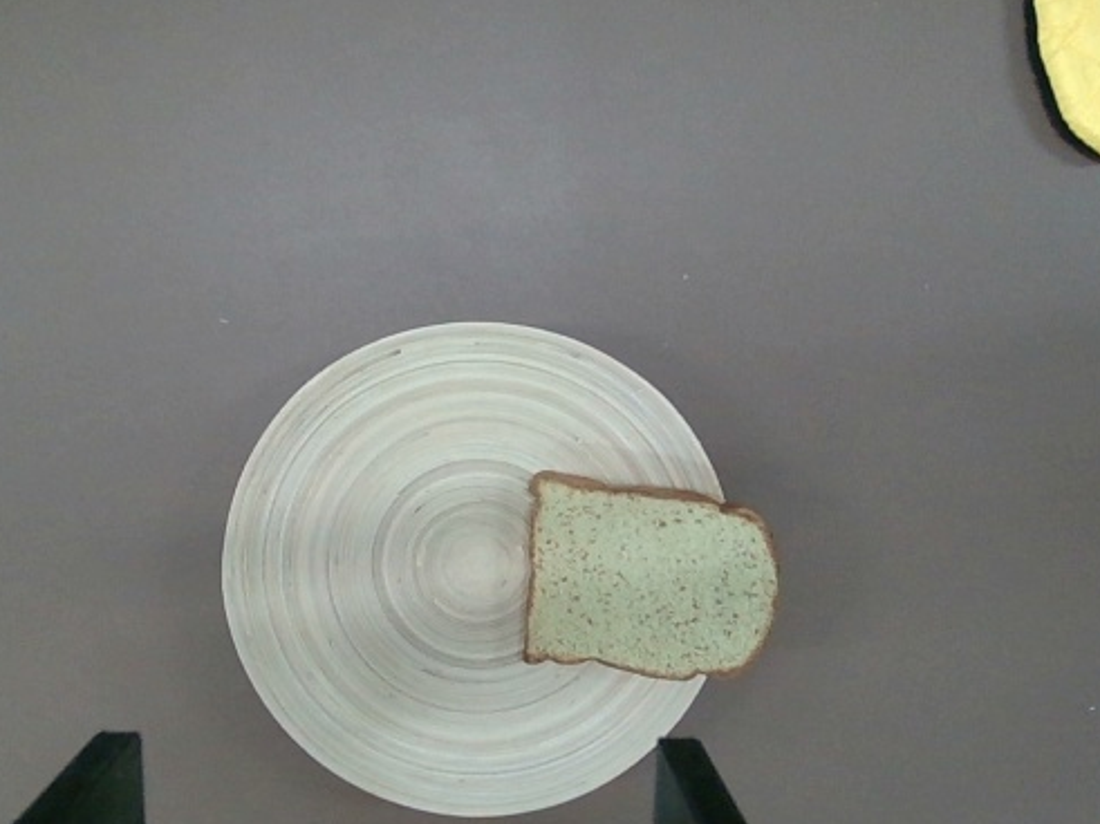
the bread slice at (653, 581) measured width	5.5 inches
